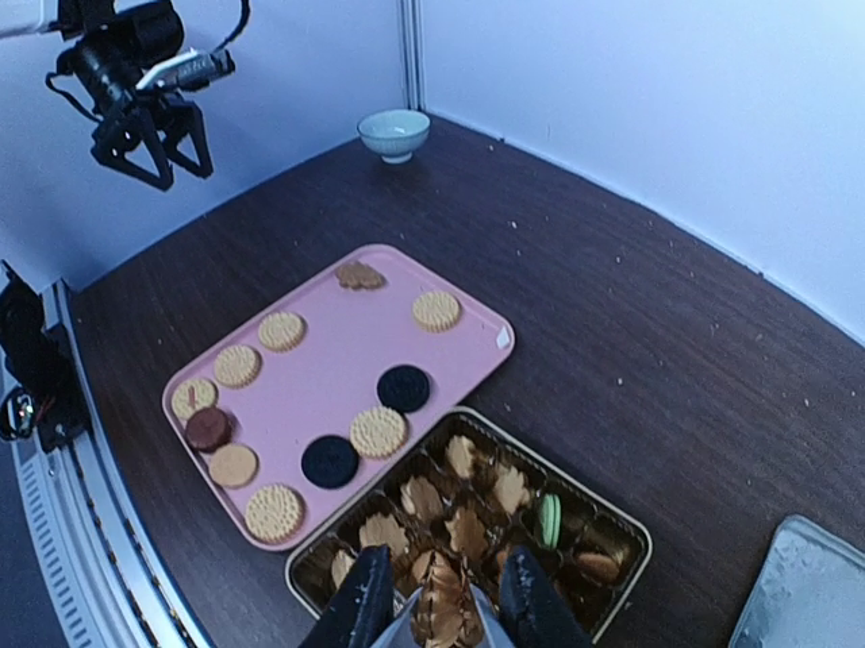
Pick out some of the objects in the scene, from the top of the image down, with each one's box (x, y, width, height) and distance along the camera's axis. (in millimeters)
- light blue bowl: [357, 109, 73, 56], 688 mm
- pink tray: [162, 244, 353, 307], 405 mm
- round beige cookie: [412, 292, 50, 40], 457 mm
- round beige cookie: [258, 312, 49, 40], 442 mm
- round beige cookie: [214, 344, 48, 45], 415 mm
- black round cookie: [377, 364, 53, 50], 397 mm
- round beige cookie: [172, 378, 46, 42], 396 mm
- round beige cookie: [350, 406, 58, 53], 368 mm
- dark brown tray: [285, 408, 368, 233], 279 mm
- dark red round cookie: [185, 408, 46, 44], 362 mm
- black round cookie: [301, 436, 59, 54], 351 mm
- round beige cookie: [208, 444, 50, 45], 349 mm
- round beige cookie: [245, 483, 59, 61], 319 mm
- green cookie: [539, 494, 22, 55], 288 mm

